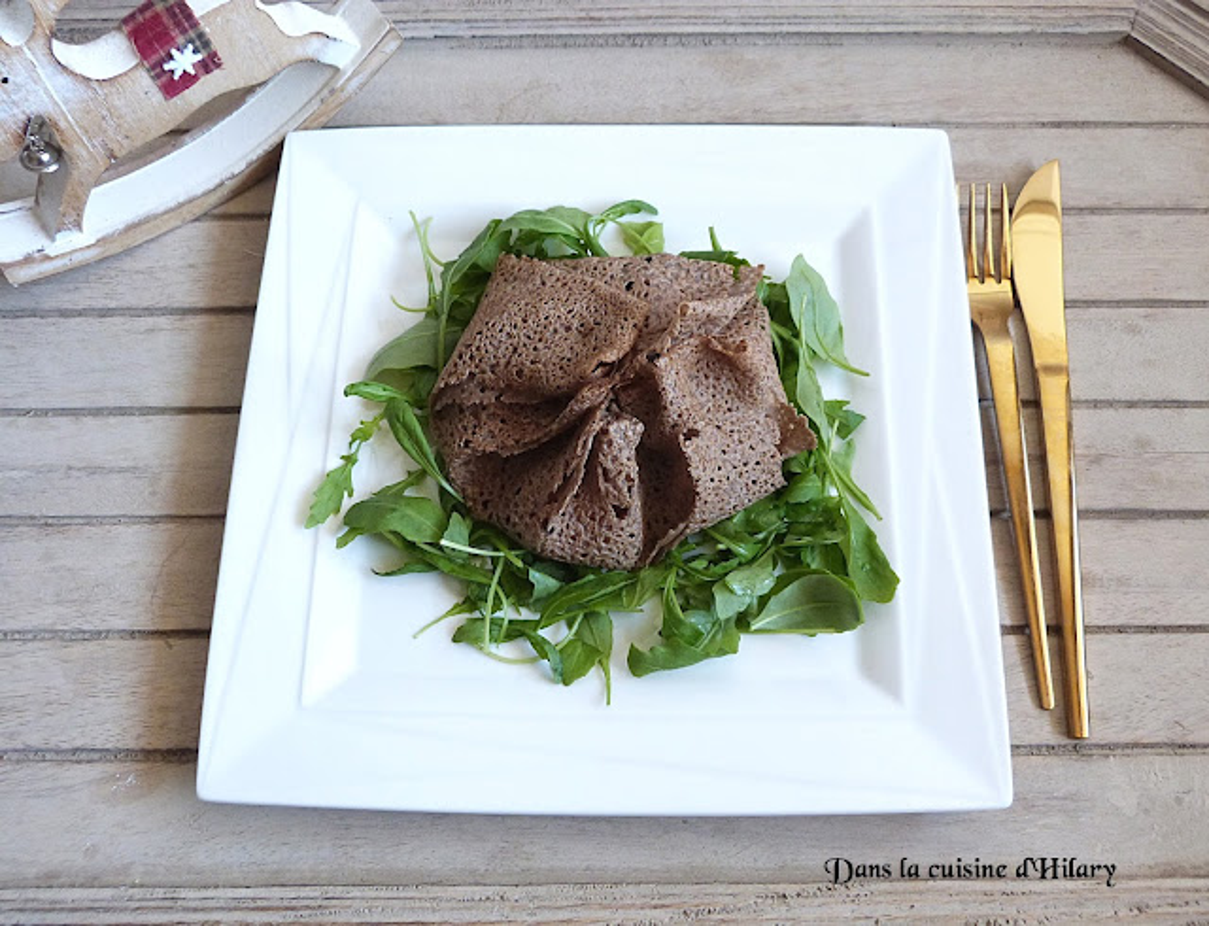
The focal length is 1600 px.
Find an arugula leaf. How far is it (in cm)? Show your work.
Location: (809, 605)
Edge pixels: (749, 620), (860, 601)
Span in the image = √((860 - 749)² + (620 - 601)²) = 113 px
Actual span ≈ 3.9 cm
Distance = focal length × actual span / span in the image = 1600 × 3.9 / 113 = 55.2 cm
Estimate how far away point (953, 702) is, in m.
0.548
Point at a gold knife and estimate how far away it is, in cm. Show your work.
Location: (1053, 411)
Edge pixels: (1036, 172), (1081, 734)
Span in the image = √((1081 - 1036)² + (734 - 172)²) = 564 px
Actual span ≈ 21.9 cm
Distance = focal length × actual span / span in the image = 1600 × 21.9 / 564 = 62.1 cm
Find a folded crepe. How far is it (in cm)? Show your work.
Location: (613, 405)
Edge pixels: (435, 428), (779, 382)
Span in the image = √((779 - 435)² + (428 - 382)²) = 347 px
Actual span ≈ 12.2 cm
Distance = focal length × actual span / span in the image = 1600 × 12.2 / 347 = 56.3 cm
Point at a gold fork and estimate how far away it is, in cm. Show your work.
Location: (1007, 411)
Edge pixels: (973, 188), (1049, 709)
Span in the image = √((1049 - 973)² + (709 - 188)²) = 527 px
Actual span ≈ 20.3 cm
Distance = focal length × actual span / span in the image = 1600 × 20.3 / 527 = 61.6 cm
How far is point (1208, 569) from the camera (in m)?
0.594
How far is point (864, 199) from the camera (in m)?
0.626
